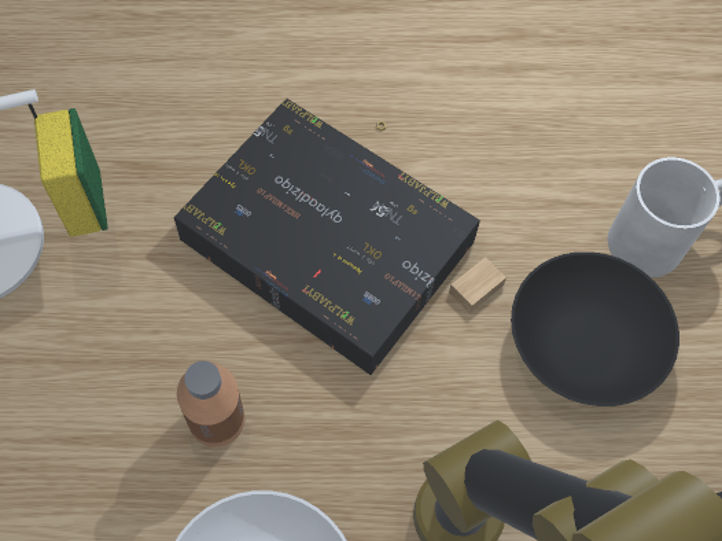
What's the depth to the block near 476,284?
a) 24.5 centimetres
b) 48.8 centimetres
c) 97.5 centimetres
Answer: c) 97.5 centimetres
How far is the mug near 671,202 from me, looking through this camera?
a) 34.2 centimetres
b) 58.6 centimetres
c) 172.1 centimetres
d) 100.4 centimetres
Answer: d) 100.4 centimetres
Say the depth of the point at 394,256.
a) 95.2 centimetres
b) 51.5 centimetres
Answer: a) 95.2 centimetres
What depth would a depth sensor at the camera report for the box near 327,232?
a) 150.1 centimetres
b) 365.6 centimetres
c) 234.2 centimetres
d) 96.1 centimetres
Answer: d) 96.1 centimetres
